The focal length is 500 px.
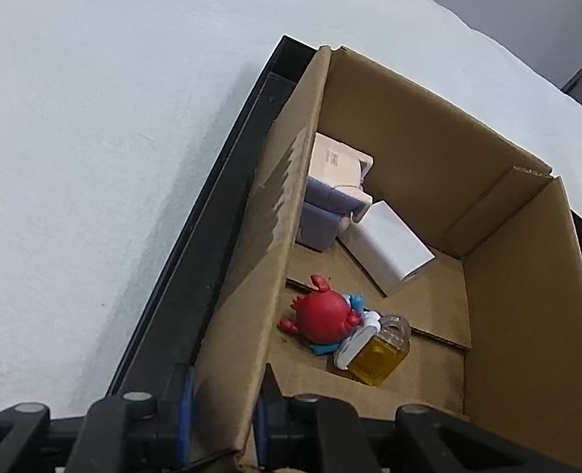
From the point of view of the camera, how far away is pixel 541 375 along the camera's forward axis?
20.2cm

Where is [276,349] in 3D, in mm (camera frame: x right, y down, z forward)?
(-6, 50, 216)

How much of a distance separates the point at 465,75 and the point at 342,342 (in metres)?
0.375

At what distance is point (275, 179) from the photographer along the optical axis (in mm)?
193

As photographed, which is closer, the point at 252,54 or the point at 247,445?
the point at 247,445

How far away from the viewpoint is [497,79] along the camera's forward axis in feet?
1.689

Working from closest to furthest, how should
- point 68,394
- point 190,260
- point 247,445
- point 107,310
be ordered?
point 247,445 < point 68,394 < point 107,310 < point 190,260

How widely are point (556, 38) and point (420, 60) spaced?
130.6cm

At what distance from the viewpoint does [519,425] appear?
20.0cm

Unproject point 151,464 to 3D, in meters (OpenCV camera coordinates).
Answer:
(-0.028, 0.047, 0.092)

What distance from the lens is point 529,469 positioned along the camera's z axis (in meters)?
0.069

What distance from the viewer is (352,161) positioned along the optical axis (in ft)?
0.796

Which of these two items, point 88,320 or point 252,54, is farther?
point 252,54

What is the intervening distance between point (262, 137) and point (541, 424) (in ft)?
0.711

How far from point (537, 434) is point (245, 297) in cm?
14.4

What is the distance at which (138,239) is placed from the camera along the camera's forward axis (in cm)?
22.4

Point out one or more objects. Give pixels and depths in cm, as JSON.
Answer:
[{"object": "white carton", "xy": [392, 245], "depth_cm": 24.9}, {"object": "crab", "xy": [318, 315], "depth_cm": 21.2}, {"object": "bottle", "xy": [378, 355], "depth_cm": 21.3}]

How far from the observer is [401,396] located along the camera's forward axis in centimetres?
21.8
